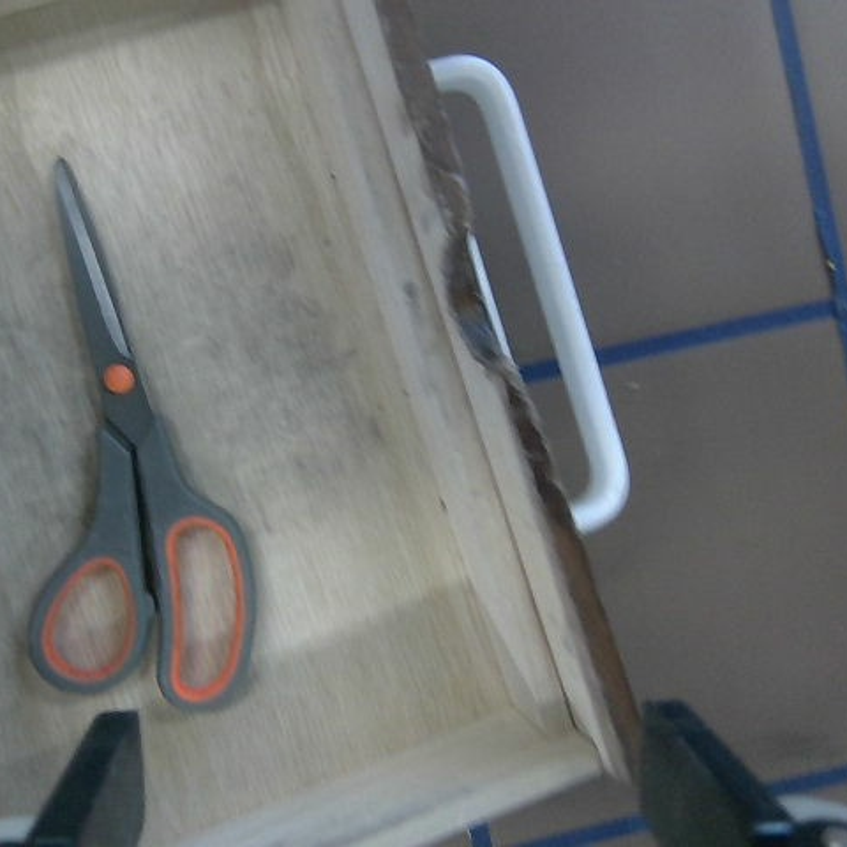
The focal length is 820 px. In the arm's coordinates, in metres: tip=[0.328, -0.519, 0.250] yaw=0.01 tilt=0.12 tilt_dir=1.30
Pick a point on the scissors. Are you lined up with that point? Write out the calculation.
Scissors: pixel (147, 507)
Going straight down, the gripper lands at: (348, 588)
Offset right in the image ≈ -0.071 m
Offset up in the image ≈ 0.033 m
Image right, in the arm's axes = (cos(yaw), sin(yaw)) = (cos(0.01), sin(0.01)) = (1.000, 0.010)
Image up, in the arm's axes = (-sin(yaw), cos(yaw)) = (-0.010, 1.000)
Move = offset right × image right + offset up × image up = -0.071 × (1.000, 0.010) + 0.033 × (-0.010, 1.000) = (-0.071, 0.032) m
New position = tip + move = (0.328, -0.519) + (-0.071, 0.032) = (0.257, -0.487) m
Length of the move = √((-0.071)² + 0.032²) = 0.078 m
Lined up (within 0.02 m)? 0.078 ≥ 0.02, so no
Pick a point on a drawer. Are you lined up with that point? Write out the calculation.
Drawer: pixel (260, 150)
Going straight down, the gripper lands at: (348, 588)
Offset right in the image ≈ -0.028 m
Offset up in the image ≈ 0.161 m
Image right, in the arm's axes = (cos(yaw), sin(yaw)) = (cos(0.01), sin(0.01)) = (1.000, 0.010)
Image up, in the arm's axes = (-sin(yaw), cos(yaw)) = (-0.010, 1.000)
Move = offset right × image right + offset up × image up = -0.028 × (1.000, 0.010) + 0.161 × (-0.010, 1.000) = (-0.030, 0.161) m
New position = tip + move = (0.328, -0.519) + (-0.030, 0.161) = (0.298, -0.358) m
Length of the move = √((-0.030)² + 0.161²) = 0.164 m
Lined up (within 0.02 m)? 0.164 ≥ 0.02, so no
